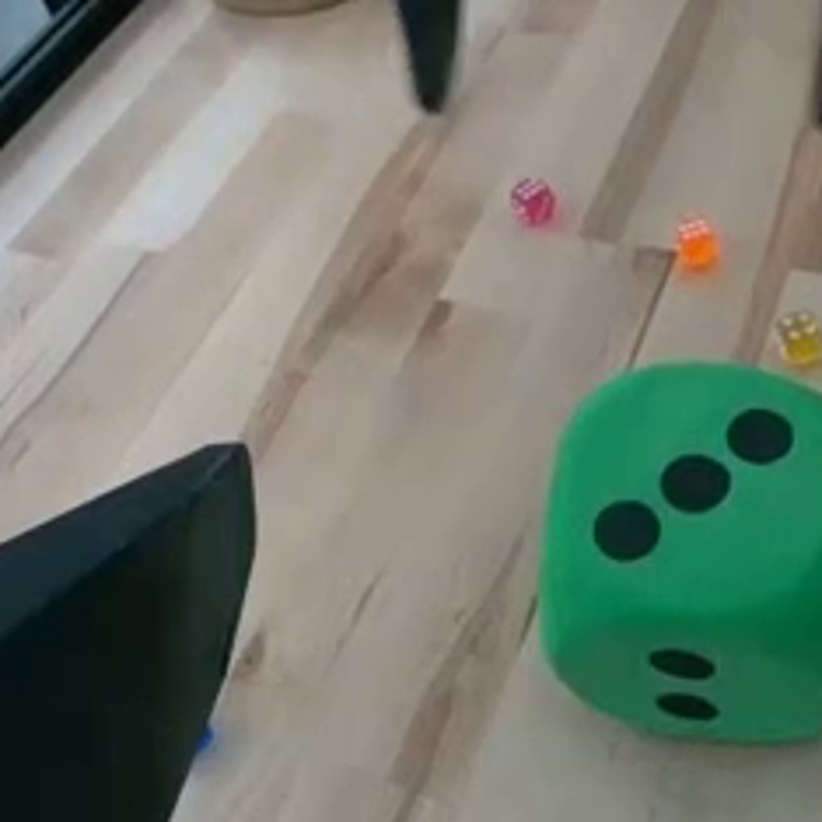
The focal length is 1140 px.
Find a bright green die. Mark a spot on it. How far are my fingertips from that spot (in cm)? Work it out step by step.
Where the fingertips would meet: at (653, 484), depth ≈ 11.0 cm
Bright green die: at (697, 568), depth ≈ 27.1 cm
Ahead = object depth − fingertip depth = 27.1 − 11.0 = 16.1 cm
Right of the fingertips ≈ 2.6 cm
Down from the fingertips ≈ 4.8 cm
Distance = √(ahead² + right² + down²) = √(16.1² + 2.6² + 4.8²) = 17.0 cm
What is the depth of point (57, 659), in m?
0.072
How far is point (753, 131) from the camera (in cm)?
48.8
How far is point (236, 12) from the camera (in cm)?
62.6
